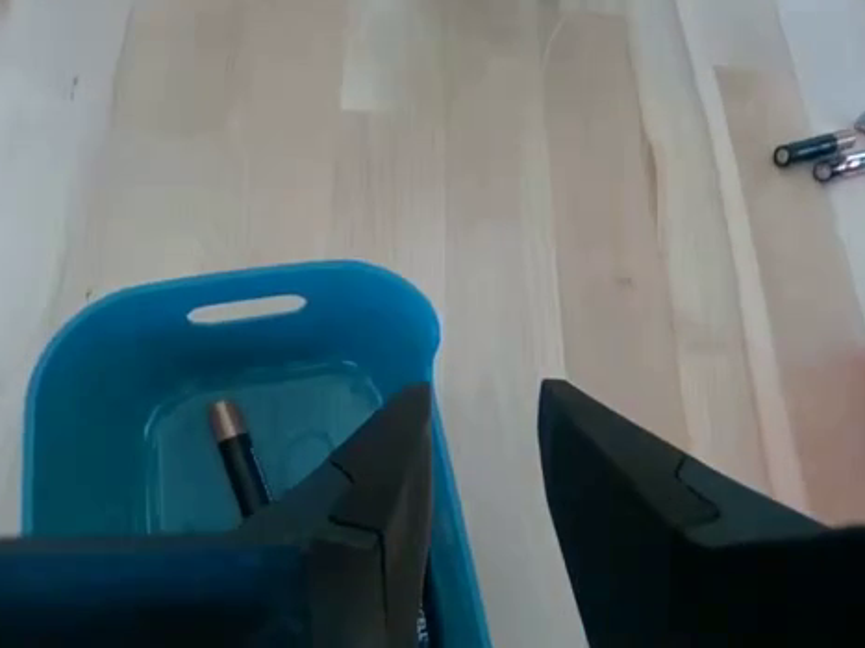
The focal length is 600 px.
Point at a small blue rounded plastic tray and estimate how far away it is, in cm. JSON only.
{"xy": [125, 478], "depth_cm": 18.6}
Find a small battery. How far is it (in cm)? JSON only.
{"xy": [852, 163], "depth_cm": 29.7}
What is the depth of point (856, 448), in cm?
24.3
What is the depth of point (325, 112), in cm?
26.3
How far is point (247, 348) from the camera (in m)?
0.201
